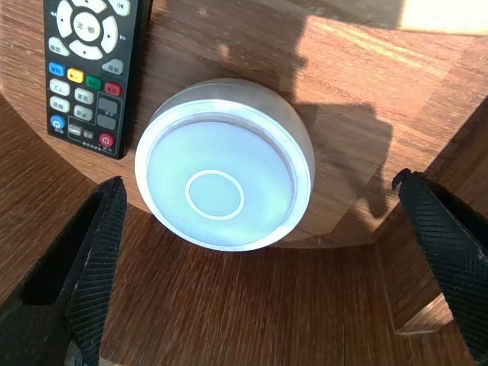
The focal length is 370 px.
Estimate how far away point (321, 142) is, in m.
0.202
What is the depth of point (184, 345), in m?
0.190
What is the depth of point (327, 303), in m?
0.204
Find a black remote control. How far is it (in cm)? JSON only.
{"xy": [95, 10], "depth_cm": 17.9}
